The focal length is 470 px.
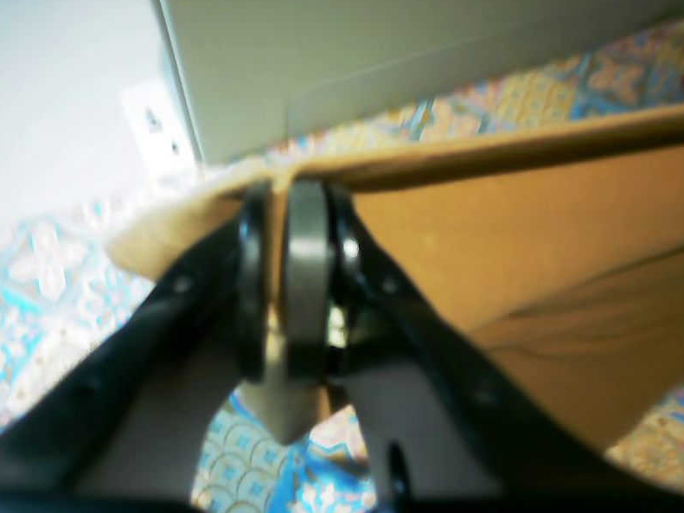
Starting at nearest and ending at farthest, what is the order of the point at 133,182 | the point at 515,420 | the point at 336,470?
1. the point at 515,420
2. the point at 336,470
3. the point at 133,182

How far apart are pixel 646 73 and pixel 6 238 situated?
0.843 meters

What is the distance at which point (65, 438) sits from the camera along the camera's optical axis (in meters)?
0.053

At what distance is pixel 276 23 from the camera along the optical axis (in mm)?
441

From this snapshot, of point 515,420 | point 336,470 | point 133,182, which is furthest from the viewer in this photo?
point 133,182

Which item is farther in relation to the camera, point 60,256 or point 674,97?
point 674,97

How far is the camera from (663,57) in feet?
2.239

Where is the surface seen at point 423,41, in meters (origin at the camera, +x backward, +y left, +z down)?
(-0.543, -0.092, -0.247)

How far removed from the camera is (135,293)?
487 mm

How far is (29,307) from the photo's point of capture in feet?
1.549

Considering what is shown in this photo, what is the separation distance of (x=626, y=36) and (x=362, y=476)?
27.26 inches

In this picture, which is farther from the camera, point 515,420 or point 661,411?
point 661,411

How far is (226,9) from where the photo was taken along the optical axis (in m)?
0.407

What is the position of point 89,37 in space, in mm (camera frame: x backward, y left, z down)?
(-635, 364, -316)

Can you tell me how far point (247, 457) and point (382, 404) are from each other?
1.314 feet

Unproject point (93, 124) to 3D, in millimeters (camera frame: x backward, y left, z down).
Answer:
(-574, 321, -171)

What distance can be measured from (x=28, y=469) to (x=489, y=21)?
627mm

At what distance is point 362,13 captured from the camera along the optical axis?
47.5 cm

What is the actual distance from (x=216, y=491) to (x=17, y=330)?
265 millimetres

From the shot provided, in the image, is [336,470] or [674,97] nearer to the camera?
[336,470]

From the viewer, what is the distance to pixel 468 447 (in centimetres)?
5.8

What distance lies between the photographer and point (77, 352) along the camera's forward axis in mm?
456

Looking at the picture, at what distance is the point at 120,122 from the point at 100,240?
0.169m
